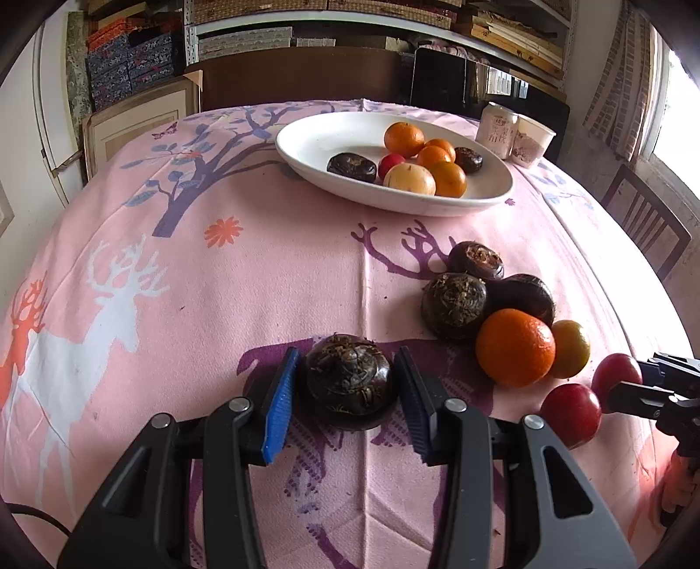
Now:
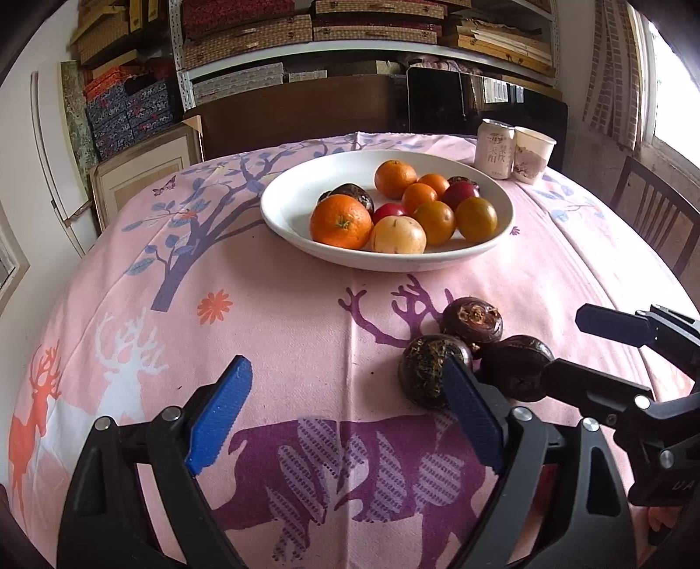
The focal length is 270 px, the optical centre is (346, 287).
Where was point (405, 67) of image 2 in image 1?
[414, 47]
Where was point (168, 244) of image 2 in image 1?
[171, 179]
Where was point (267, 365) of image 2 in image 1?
[281, 286]
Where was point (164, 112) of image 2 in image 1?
[166, 65]
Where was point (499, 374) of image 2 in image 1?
[505, 307]
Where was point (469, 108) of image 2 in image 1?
[470, 95]
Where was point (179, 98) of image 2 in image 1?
[182, 52]
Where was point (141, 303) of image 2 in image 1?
[141, 231]
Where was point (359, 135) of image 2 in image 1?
[365, 101]
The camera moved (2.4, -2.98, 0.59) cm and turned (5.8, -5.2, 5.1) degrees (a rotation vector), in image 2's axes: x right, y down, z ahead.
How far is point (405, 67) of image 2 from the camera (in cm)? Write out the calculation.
Match in image 1: (414, 47)
Lens distortion: too large to triangulate
Depth ~ 93.1 cm
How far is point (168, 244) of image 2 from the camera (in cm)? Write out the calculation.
Match in image 1: (171, 179)
Lens distortion: too large to triangulate
Depth ~ 26.3 cm
